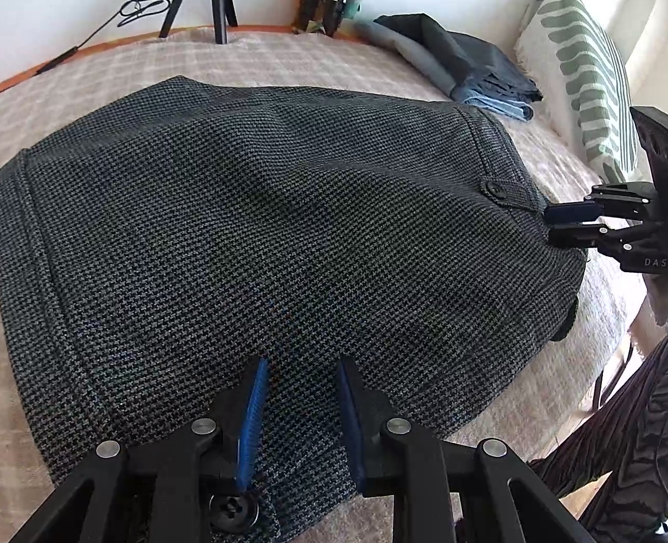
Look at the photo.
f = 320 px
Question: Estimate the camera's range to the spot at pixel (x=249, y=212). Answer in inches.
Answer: 6 in.

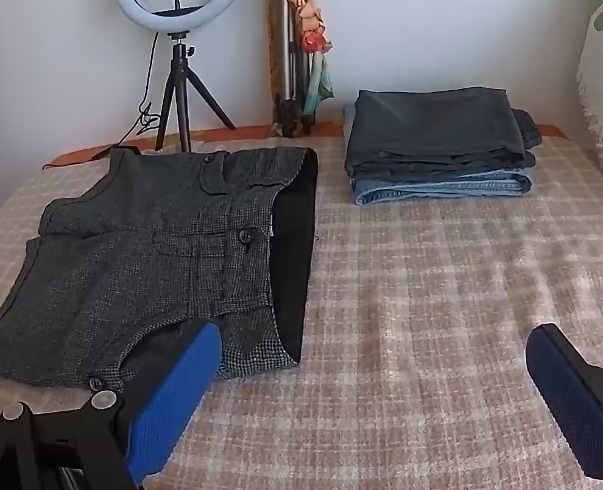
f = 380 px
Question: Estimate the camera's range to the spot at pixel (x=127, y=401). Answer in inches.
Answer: 3 in.

